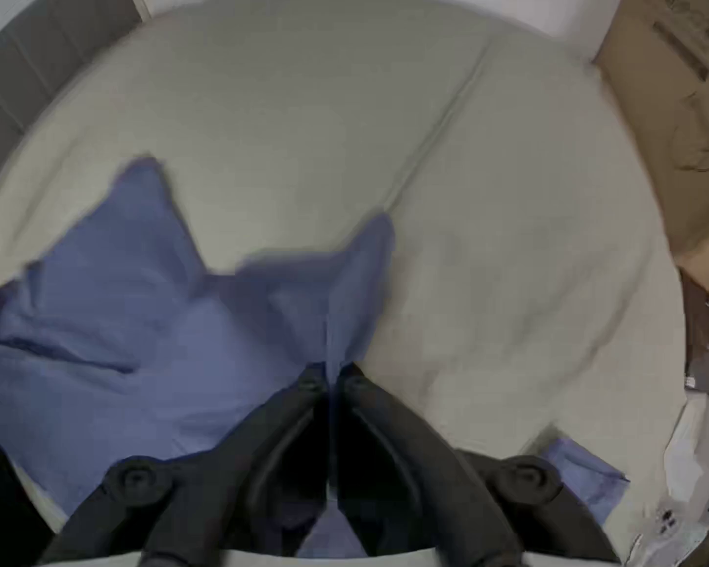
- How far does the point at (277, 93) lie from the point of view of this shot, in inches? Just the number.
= 10.2
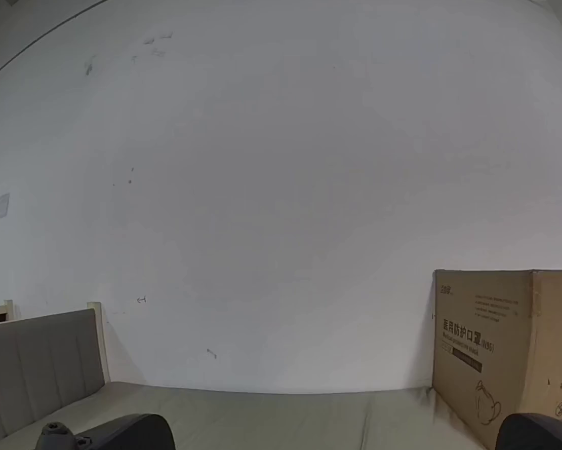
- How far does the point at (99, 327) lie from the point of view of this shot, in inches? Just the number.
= 46.0
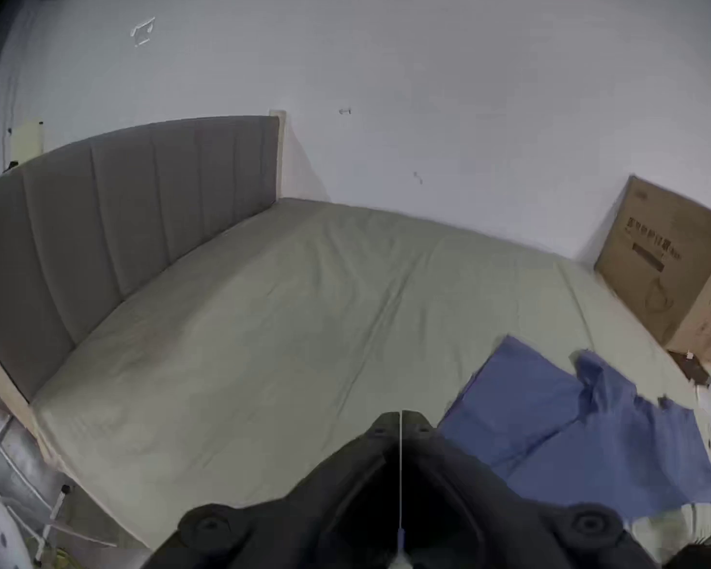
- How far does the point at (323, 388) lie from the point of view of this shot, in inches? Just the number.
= 14.6
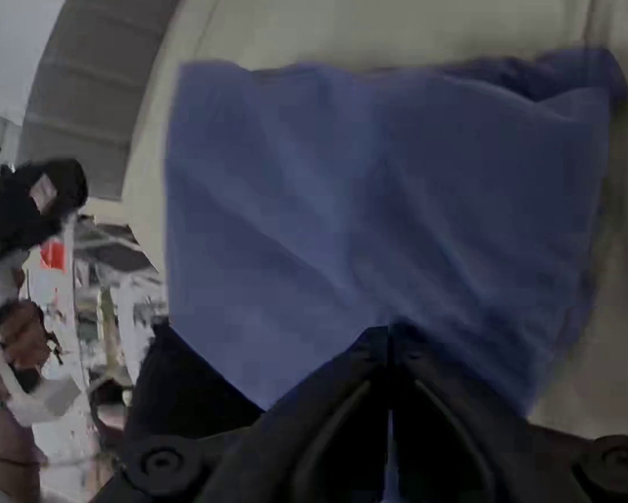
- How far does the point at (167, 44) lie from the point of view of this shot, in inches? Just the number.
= 24.1
